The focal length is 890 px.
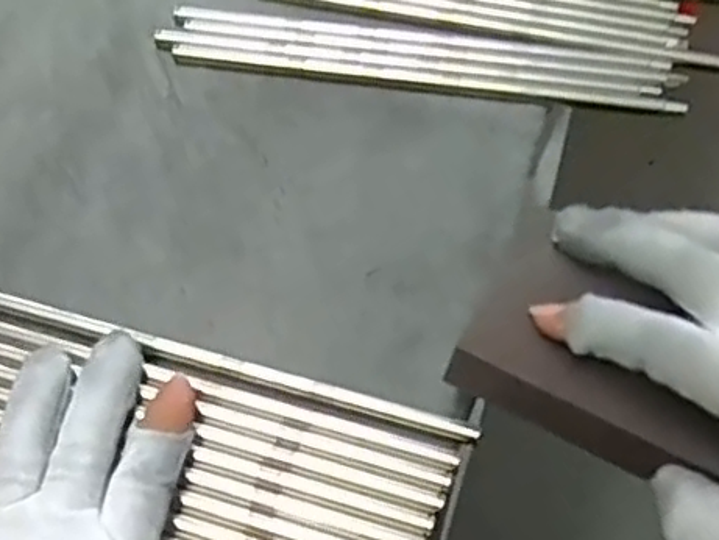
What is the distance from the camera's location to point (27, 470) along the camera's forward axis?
0.936 feet

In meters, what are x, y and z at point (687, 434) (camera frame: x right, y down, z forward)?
(0.098, 0.049, 0.269)

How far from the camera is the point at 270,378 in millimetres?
318

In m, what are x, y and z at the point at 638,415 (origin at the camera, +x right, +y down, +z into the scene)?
(0.085, 0.044, 0.272)

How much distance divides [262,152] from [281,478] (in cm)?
14.3

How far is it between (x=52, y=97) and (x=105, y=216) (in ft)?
0.232

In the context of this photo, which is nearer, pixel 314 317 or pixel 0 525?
pixel 0 525

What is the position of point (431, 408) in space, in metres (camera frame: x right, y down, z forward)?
(0.026, 0.050, 0.319)

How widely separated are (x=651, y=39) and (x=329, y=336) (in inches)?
8.18

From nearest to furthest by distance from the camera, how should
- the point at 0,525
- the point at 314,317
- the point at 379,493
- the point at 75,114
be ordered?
1. the point at 0,525
2. the point at 379,493
3. the point at 314,317
4. the point at 75,114

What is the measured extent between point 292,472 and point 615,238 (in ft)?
0.435

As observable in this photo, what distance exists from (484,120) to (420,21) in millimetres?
65

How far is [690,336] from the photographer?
260mm

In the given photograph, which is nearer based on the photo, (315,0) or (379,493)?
(379,493)

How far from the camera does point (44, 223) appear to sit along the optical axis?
0.358m

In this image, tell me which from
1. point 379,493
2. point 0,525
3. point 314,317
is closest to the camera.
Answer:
point 0,525

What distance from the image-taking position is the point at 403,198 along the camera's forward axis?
362mm

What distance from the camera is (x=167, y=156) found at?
375mm

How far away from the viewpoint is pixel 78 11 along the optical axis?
0.418 meters

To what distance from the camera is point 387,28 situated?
0.410 metres

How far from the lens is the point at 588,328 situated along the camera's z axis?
0.272m

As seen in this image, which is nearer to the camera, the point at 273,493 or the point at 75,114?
the point at 273,493

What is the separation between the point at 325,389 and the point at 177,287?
74 millimetres
